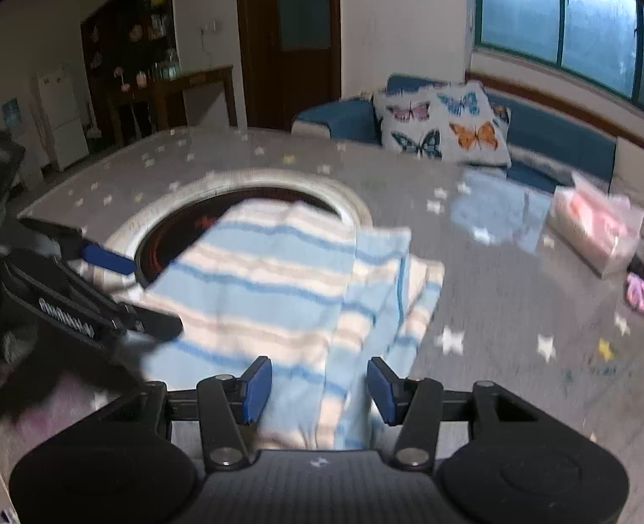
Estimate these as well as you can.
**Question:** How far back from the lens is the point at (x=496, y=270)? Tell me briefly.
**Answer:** The point at (x=496, y=270) sits 0.275 metres from the camera.

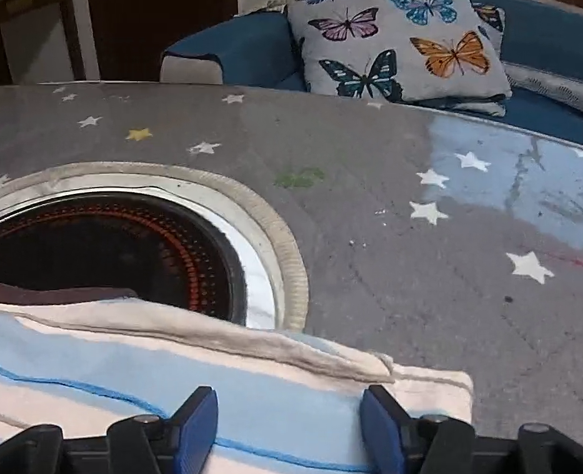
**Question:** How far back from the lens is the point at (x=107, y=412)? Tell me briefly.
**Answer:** The point at (x=107, y=412) sits 0.158 metres from the camera.

